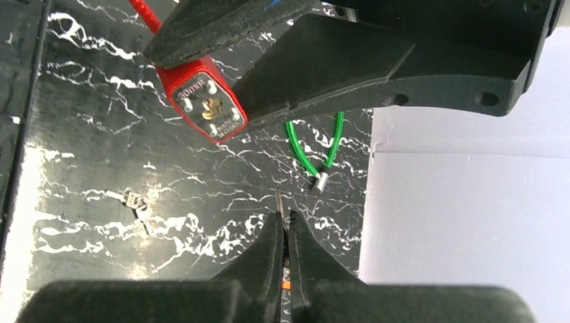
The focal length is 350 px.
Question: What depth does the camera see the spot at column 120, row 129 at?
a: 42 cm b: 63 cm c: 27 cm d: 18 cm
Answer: a

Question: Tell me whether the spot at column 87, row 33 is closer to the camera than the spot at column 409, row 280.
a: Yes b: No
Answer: a

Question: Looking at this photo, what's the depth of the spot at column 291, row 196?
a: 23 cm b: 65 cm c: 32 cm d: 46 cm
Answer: b

